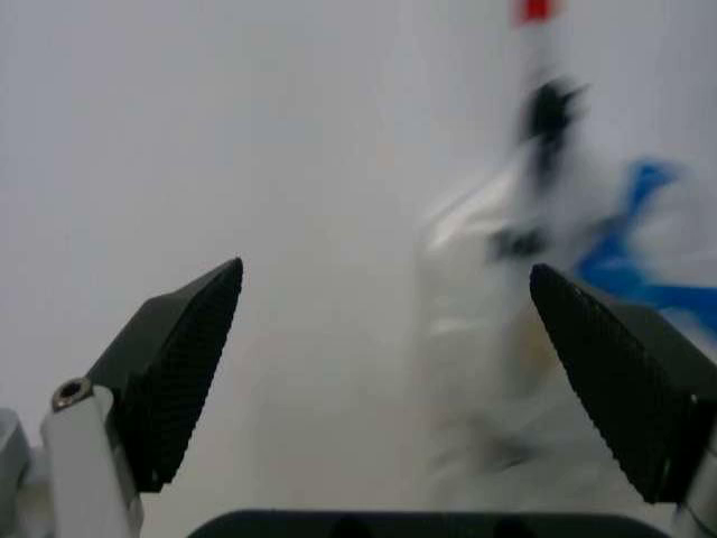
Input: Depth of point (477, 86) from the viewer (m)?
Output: 0.388m.
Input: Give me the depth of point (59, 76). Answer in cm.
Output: 32.4cm.
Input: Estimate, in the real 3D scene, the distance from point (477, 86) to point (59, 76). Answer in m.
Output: 0.401m.
